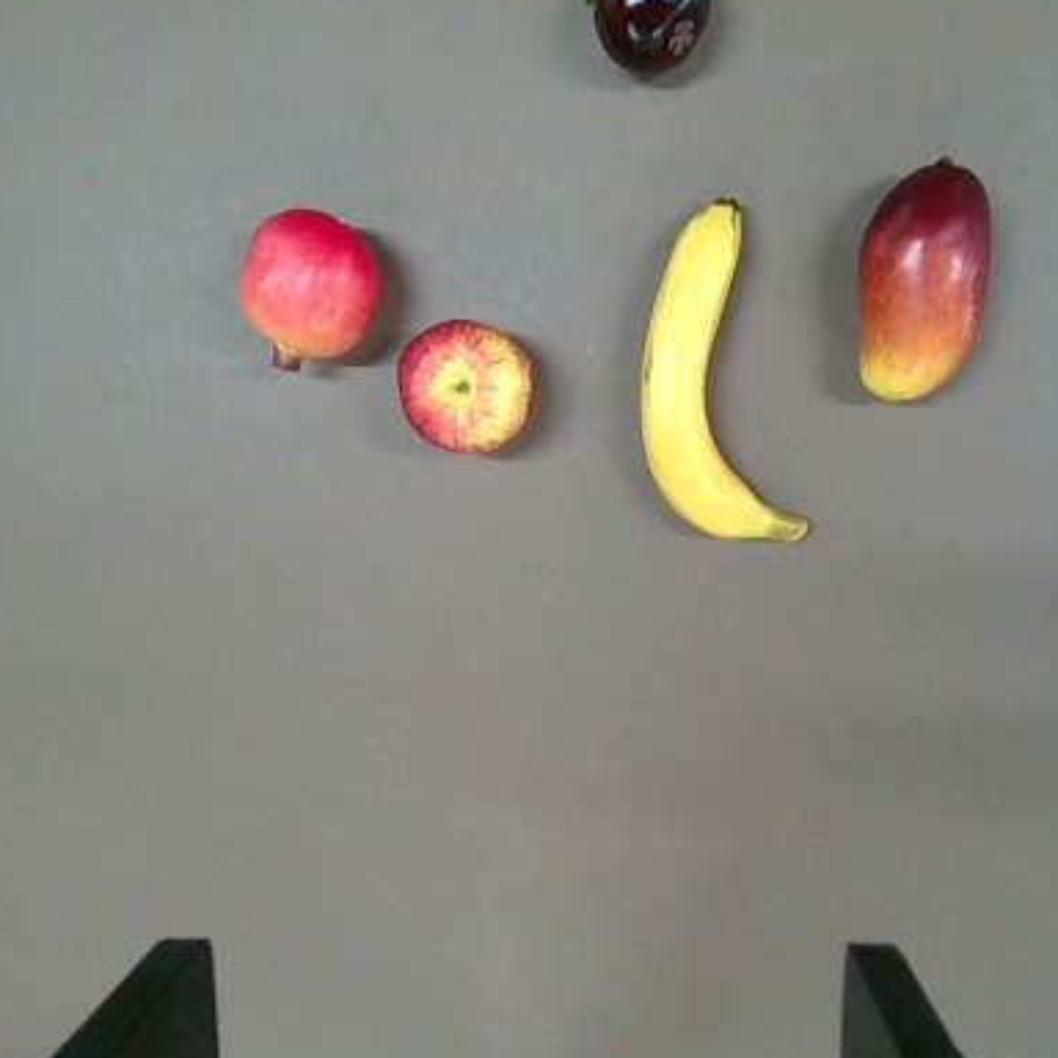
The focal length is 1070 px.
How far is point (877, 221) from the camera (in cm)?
55.9
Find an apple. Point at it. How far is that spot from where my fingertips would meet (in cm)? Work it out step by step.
Where the fingertips would meet: pixel (528, 999), depth ≈ 16.4 cm
Apple: pixel (461, 370), depth ≈ 56.9 cm
Forward = object depth - fingertip depth = 56.9 - 16.4 = 40.5 cm
Right of the fingertips ≈ -6.1 cm
Down from the fingertips ≈ -18.2 cm
Distance = sqrt(forward^2 + right^2 + down^2) = sqrt(40.5^2 + (-6.1)^2 + (-18.2)^2) = 44.8 cm
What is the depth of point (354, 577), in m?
0.66
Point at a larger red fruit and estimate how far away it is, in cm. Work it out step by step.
Position in the image: (927, 241)
Opposite edges: (925, 169), (925, 395)
Size in pixels = 395 - 169 = 226 px
Actual size ≈ 11.5 cm
Depth = focal length * actual size / size in pixels = 1070 * 11.5 / 226 = 54.4 cm
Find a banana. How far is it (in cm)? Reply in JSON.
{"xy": [701, 486], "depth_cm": 59.6}
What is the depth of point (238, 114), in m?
0.62
